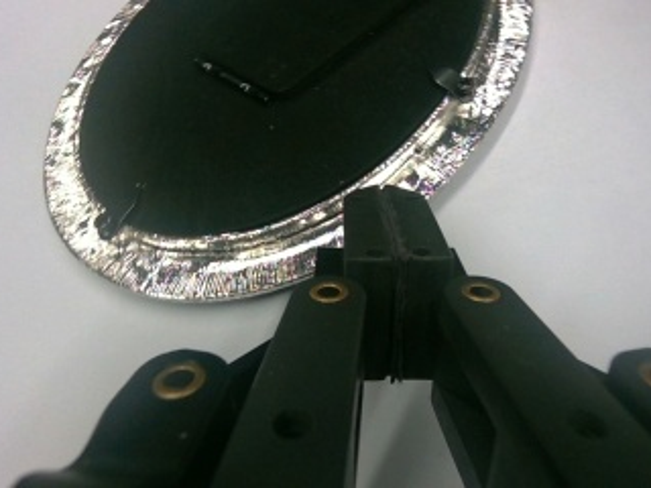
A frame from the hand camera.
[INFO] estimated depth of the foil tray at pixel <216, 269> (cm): 11.4
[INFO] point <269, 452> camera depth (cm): 4.8
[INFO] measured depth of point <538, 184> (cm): 11.4
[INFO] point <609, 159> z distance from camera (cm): 11.4
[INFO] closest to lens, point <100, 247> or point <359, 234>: point <359, 234>
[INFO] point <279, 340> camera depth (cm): 6.5
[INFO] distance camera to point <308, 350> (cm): 6.3
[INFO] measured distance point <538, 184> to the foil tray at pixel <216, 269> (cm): 8.7
